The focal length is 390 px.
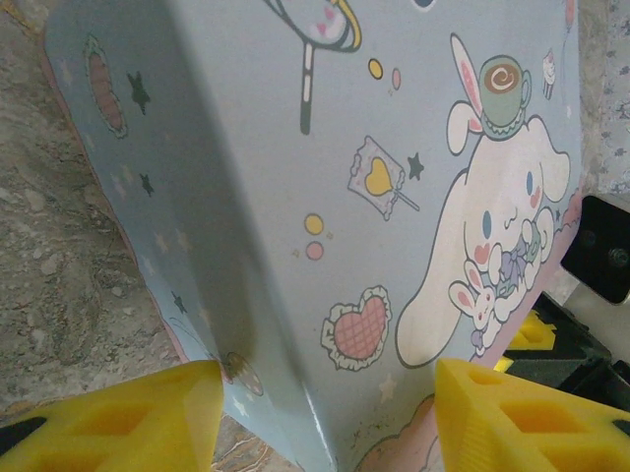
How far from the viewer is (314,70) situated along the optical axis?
61 millimetres

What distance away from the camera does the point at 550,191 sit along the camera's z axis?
143 millimetres

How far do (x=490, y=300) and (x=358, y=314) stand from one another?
0.06m

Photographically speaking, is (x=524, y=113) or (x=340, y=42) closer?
(x=340, y=42)

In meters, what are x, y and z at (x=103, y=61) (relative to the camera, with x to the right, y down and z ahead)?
(-0.039, -0.031, 0.068)

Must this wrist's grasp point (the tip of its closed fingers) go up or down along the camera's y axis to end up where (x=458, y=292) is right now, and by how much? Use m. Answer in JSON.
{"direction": "up", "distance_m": 0.021}

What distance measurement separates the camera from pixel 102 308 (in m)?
0.11

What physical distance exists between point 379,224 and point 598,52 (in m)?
0.58

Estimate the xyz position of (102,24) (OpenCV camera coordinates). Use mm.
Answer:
(-36, -35, 63)

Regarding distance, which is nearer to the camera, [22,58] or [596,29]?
[22,58]

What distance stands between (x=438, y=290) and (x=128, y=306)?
0.290 ft

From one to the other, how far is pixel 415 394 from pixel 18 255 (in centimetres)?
10.2

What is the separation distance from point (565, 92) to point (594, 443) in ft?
0.44

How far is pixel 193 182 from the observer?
6.2 centimetres

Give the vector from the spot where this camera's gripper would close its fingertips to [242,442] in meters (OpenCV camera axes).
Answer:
(-0.031, 0.043, 0.053)

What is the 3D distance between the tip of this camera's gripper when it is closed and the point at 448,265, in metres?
0.04

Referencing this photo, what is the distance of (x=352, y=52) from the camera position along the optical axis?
2.58 inches

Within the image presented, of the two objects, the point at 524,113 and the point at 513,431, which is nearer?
the point at 513,431

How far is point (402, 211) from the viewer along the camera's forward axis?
0.257 feet

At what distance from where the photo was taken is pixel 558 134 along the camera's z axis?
0.14 meters

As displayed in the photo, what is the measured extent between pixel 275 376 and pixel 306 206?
3.3 centimetres

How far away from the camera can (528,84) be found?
12.0 cm

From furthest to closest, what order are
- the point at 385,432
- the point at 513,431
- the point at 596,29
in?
the point at 596,29 → the point at 385,432 → the point at 513,431

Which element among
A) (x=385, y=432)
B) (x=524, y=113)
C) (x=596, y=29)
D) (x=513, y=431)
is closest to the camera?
(x=513, y=431)

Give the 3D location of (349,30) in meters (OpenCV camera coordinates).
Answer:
(0.005, -0.035, 0.065)

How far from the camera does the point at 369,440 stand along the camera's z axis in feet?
0.25

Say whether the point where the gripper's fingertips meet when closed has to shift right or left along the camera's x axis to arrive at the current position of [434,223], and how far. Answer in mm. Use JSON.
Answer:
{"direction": "right", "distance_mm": 25}
